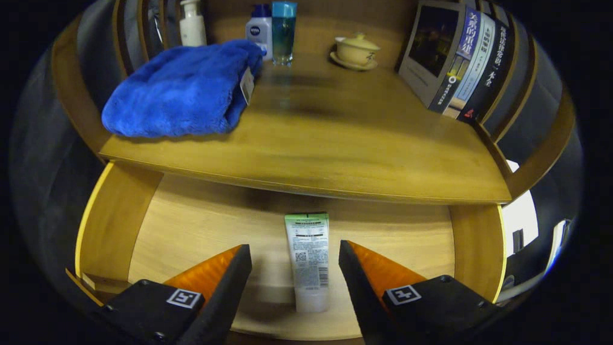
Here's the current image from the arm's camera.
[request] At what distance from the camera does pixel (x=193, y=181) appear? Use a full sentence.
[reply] The range from the camera to pixel (x=193, y=181) is 26.8cm.
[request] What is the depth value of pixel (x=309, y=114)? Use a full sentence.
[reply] The range from the camera to pixel (x=309, y=114) is 21.6cm.
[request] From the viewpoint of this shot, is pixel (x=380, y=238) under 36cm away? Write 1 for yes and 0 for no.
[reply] 1
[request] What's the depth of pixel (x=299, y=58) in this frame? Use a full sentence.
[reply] The estimated depth of pixel (x=299, y=58) from the camera is 35.1cm.
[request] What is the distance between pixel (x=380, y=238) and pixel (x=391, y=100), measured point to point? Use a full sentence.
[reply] The direct distance between pixel (x=380, y=238) and pixel (x=391, y=100) works out to 22.3cm.
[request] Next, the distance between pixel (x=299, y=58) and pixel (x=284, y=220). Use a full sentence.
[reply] The distance separating pixel (x=299, y=58) and pixel (x=284, y=220) is roughly 36.0cm.
